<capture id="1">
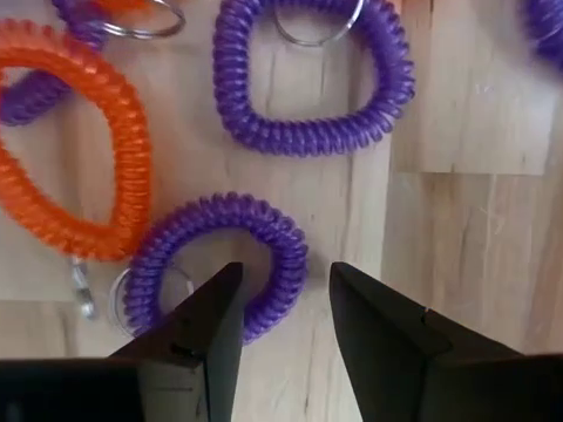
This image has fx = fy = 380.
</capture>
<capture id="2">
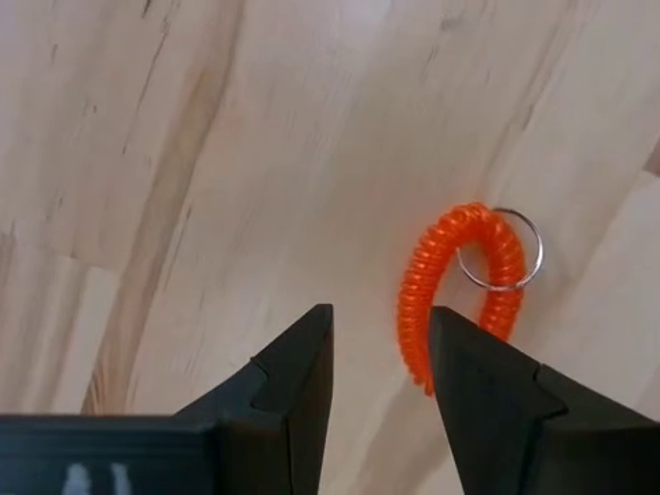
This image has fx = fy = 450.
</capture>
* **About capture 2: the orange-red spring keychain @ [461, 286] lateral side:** Right.
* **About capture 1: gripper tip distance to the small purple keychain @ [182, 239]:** 3.3cm.
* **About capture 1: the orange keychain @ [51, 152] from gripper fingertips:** 7.8cm.
